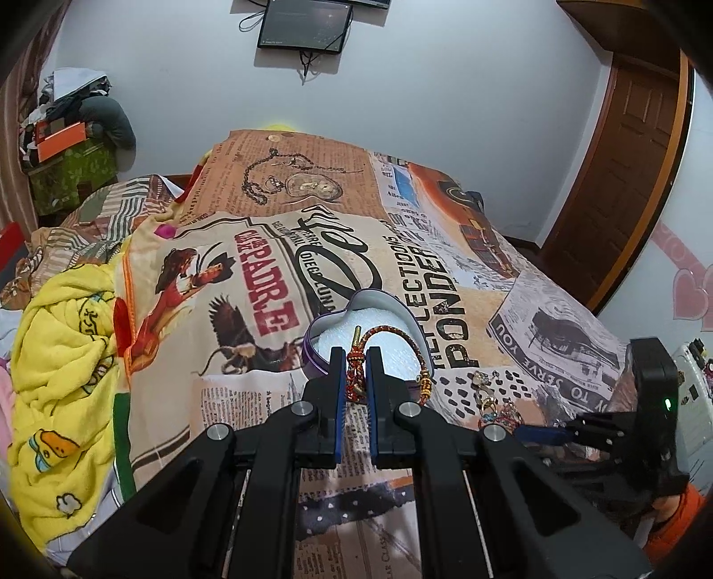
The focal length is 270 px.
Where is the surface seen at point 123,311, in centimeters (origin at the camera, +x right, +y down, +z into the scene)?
(-31.8, 3.4, 26.9)

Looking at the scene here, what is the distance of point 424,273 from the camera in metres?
0.320

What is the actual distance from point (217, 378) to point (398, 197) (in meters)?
0.575

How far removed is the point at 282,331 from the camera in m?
0.231

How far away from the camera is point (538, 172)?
5.141ft

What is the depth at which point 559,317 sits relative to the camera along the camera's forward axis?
34.2 centimetres

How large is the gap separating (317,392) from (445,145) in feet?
5.407

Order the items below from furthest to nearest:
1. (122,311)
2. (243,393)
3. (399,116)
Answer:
(399,116) > (122,311) > (243,393)

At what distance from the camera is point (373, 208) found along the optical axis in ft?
1.825

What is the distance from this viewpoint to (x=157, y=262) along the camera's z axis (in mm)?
326

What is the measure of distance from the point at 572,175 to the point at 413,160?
1.397 meters

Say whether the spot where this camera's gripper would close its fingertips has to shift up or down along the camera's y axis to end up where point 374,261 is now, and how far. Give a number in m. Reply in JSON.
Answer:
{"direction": "up", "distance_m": 0.064}

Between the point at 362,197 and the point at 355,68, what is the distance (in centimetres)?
100.0

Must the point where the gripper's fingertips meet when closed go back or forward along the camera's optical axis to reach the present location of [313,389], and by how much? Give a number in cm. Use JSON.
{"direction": "back", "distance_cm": 4.0}

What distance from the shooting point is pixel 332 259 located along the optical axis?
30.1cm

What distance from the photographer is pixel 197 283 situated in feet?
0.898

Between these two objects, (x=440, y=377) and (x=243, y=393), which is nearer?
(x=243, y=393)

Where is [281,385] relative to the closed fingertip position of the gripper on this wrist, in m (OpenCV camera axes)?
(-0.057, 0.040, 0.062)

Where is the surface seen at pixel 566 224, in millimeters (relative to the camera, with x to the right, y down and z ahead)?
(1638, -496, 1656)

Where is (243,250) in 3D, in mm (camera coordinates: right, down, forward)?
(-136, -43, 302)

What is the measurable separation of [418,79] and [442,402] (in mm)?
1504

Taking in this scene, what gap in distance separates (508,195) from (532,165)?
0.305 metres

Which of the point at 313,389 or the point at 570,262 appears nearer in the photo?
the point at 313,389

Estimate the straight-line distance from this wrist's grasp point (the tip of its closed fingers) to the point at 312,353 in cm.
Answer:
7.0

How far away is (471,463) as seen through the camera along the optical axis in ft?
0.202

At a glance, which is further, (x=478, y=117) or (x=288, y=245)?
(x=478, y=117)

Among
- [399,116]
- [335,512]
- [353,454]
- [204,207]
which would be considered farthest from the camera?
[399,116]
